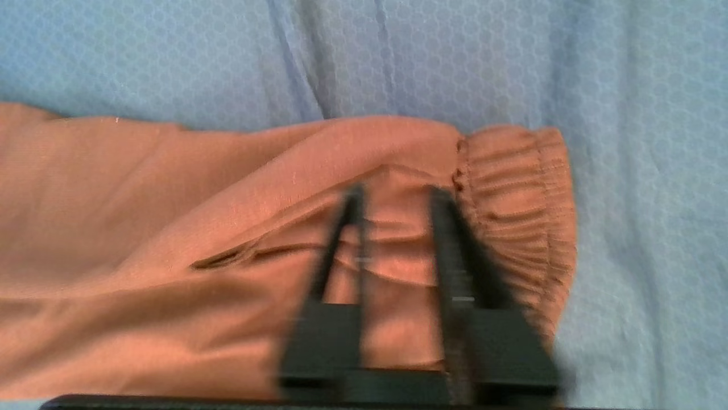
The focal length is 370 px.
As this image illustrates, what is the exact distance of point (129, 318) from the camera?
197mm

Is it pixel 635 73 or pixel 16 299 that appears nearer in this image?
pixel 635 73

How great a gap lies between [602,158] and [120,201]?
0.23m

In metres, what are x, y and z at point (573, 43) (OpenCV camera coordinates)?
(0.085, -0.067, 0.148)

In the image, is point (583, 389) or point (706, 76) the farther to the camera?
point (583, 389)

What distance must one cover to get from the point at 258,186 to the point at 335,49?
71 millimetres

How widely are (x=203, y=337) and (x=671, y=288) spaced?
22.5cm

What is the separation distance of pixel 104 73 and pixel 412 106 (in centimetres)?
16.2

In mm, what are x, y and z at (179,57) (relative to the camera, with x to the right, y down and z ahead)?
(-92, -75, 182)

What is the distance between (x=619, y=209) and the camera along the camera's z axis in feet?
0.51

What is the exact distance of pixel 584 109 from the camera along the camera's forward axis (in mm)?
151

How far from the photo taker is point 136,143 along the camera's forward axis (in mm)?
189

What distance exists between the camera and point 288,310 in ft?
0.60

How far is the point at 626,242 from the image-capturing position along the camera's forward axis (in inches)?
6.32

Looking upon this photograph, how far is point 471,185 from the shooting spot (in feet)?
0.48

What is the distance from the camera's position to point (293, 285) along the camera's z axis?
17.9 cm

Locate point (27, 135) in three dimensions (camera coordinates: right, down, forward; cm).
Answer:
(-19.1, -4.1, 20.6)

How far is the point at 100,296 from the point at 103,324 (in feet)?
0.05

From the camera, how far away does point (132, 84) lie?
0.19 m

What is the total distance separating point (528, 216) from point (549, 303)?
0.120 ft
